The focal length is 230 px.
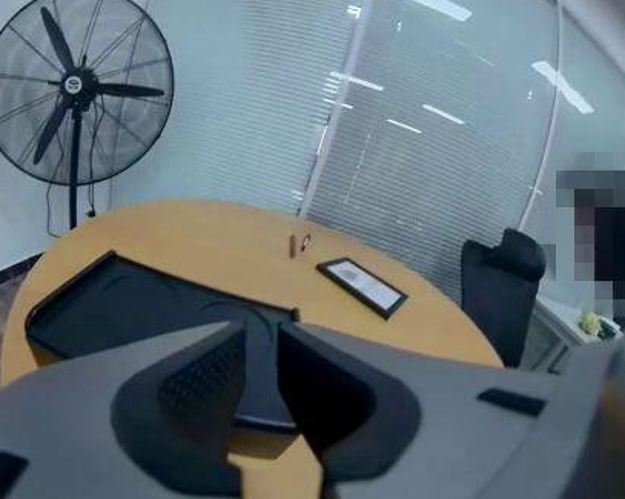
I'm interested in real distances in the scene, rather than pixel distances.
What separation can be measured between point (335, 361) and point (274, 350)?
0.163m

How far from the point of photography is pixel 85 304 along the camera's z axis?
6.03 inches

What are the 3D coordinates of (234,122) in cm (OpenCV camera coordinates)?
(-32.7, -55.7, 87.2)

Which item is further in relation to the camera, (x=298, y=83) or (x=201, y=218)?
(x=298, y=83)

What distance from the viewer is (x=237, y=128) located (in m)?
0.884

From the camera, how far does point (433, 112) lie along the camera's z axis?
2.826 ft

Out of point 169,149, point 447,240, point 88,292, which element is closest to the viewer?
point 88,292

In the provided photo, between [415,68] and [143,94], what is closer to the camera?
[143,94]

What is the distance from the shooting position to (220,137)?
0.896 m

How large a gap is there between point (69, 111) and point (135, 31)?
0.419 m

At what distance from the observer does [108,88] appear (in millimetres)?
519

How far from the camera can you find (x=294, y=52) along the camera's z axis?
764 mm

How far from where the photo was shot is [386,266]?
0.784m

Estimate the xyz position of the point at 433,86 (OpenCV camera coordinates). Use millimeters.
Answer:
(550, -655, 818)

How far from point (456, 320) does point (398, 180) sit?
60.6 cm

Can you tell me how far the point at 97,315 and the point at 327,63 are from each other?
108.0 centimetres

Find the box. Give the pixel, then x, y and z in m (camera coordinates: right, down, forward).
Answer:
[119, 304], at (-0.183, 0.062, 0.177)

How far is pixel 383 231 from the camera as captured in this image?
106.0cm
